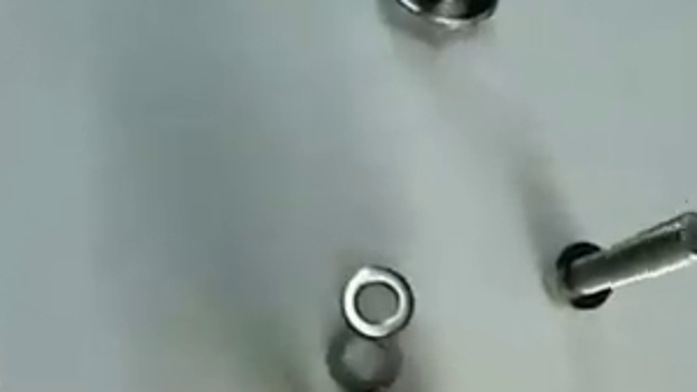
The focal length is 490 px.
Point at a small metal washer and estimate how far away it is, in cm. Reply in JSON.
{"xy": [371, 278], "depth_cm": 13.2}
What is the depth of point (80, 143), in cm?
14.7
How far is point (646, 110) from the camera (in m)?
0.146
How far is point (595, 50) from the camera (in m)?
0.153
